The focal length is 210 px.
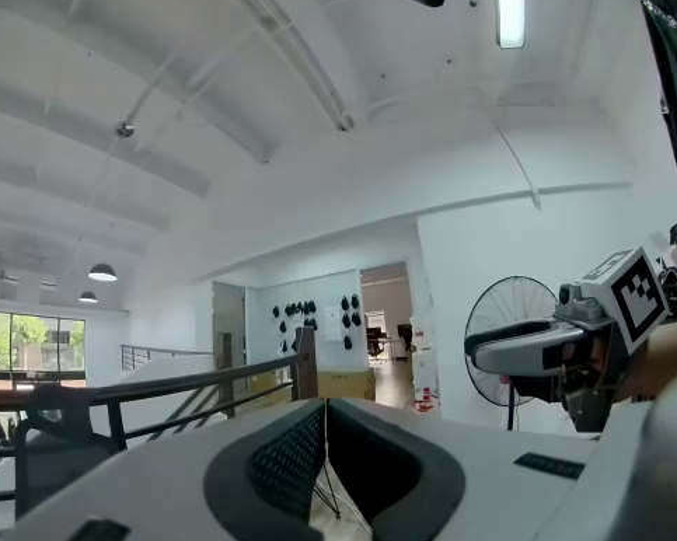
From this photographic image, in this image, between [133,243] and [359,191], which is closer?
[359,191]

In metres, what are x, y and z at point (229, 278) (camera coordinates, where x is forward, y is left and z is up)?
(4.031, 2.248, -0.126)

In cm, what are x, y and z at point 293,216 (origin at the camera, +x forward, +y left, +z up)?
(225.3, 48.0, 59.3)

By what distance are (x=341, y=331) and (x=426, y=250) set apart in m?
2.522

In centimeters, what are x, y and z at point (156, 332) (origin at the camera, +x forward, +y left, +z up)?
(352.6, 395.4, -127.3)

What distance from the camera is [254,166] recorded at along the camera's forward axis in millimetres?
2765

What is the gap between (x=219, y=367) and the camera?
2.376 m

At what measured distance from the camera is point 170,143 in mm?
2118

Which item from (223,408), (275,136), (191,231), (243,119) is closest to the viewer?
(223,408)

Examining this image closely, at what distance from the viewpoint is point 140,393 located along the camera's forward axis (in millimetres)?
608

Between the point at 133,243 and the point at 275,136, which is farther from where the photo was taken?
the point at 133,243

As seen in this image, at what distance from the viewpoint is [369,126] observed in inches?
84.03

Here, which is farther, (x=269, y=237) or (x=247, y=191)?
(x=247, y=191)

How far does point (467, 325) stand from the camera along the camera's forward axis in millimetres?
1038

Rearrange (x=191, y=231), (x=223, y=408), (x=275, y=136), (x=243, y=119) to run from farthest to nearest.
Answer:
(x=191, y=231) > (x=275, y=136) > (x=243, y=119) > (x=223, y=408)

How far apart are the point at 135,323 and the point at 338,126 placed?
646.0 cm

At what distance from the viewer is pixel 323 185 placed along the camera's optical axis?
218.8 centimetres

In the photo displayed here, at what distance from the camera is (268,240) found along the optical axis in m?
2.330

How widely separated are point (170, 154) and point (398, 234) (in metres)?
3.814

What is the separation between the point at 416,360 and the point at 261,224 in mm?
2512

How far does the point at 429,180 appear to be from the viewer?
1.752 meters

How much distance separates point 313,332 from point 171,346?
330.6 centimetres

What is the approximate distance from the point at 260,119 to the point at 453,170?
7.100 ft
